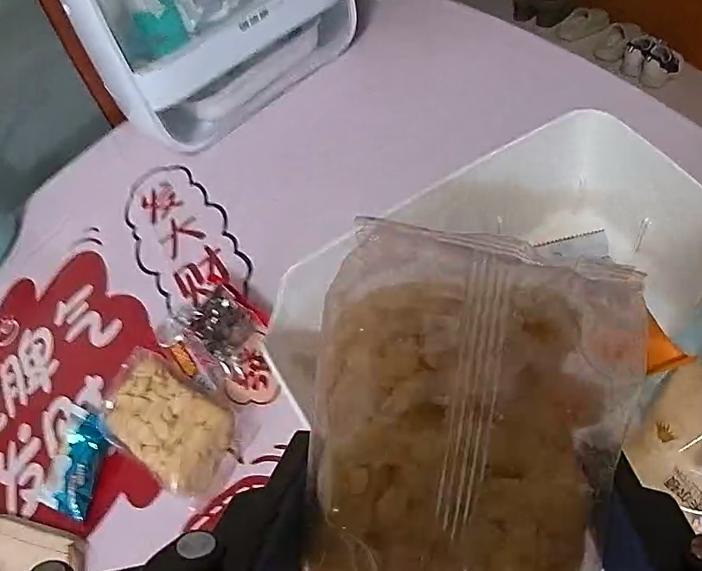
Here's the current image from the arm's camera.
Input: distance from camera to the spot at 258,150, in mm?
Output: 484 mm
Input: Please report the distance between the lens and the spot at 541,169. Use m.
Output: 0.313 m
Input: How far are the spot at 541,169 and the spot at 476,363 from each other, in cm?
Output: 25.4 cm
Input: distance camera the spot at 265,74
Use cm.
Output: 49.5 cm
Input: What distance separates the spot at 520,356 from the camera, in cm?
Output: 9.4 cm
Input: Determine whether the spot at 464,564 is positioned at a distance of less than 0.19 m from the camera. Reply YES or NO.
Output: YES
